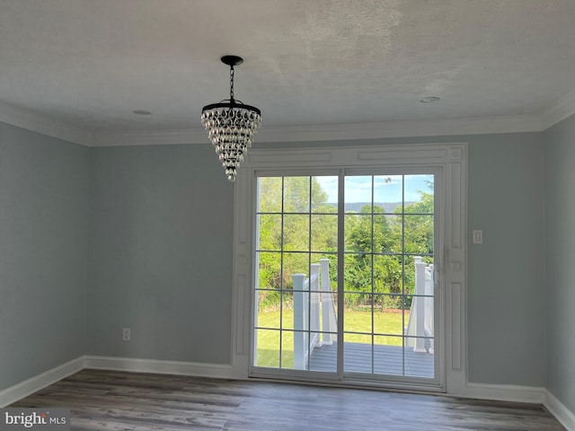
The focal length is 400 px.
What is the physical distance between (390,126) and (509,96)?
104 cm

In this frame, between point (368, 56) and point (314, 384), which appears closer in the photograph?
point (368, 56)

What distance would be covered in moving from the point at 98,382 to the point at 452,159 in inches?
156

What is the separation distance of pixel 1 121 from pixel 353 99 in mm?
2870

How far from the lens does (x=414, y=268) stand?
379 centimetres

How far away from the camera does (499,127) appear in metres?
3.55

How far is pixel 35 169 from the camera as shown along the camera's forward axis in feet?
11.9

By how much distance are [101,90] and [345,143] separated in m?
2.14

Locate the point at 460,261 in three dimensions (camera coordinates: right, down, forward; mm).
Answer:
(1567, 419, 3623)

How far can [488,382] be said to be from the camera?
3535mm

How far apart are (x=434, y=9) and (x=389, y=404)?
301cm

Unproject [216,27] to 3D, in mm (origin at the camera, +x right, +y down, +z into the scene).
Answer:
(-342, -901, 1914)

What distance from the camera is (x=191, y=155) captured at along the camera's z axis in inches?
162

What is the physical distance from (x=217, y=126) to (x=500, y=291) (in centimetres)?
290

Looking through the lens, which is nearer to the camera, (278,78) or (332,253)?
(278,78)

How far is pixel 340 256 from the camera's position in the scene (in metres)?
3.90

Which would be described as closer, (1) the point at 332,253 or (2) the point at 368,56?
(2) the point at 368,56

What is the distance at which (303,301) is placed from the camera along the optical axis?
156 inches

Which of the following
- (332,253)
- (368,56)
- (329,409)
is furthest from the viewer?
(332,253)

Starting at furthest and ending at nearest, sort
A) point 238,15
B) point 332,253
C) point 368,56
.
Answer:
point 332,253 > point 368,56 > point 238,15

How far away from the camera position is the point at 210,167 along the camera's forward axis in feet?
13.4

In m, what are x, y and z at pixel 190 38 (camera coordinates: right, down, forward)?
(-0.49, -0.90, 2.03)

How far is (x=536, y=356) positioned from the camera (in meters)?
3.47
